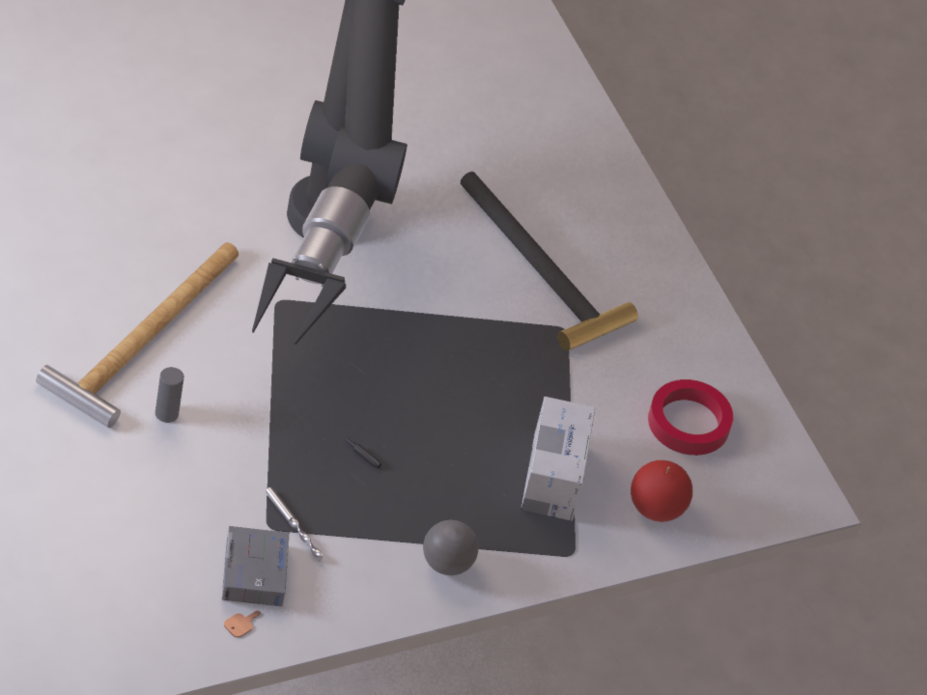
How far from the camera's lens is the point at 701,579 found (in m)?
5.495

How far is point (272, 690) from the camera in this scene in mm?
5235

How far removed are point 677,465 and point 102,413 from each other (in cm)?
70.5

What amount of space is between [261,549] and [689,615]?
4.430 feet

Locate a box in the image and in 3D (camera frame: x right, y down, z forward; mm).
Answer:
(255, 566), at (-246, 259, 4223)

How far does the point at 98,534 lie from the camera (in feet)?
13.953

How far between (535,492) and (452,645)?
103.5 cm

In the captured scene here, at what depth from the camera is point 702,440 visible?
4463mm

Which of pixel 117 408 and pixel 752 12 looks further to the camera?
pixel 752 12

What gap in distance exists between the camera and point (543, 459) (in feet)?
14.221

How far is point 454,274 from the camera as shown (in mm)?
4618

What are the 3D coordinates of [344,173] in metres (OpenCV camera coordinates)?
(-0.148, -0.216, 4.424)

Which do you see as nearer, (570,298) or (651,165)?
(570,298)

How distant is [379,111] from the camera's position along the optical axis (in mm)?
4426

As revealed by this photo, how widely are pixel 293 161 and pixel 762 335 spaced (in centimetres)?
136.8

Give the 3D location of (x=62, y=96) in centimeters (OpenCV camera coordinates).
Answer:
(-53.1, -33.3, 472.2)

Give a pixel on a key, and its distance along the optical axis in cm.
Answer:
(239, 624), 419.4 cm

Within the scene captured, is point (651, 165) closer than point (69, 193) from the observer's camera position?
No

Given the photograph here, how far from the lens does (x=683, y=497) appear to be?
14.291ft
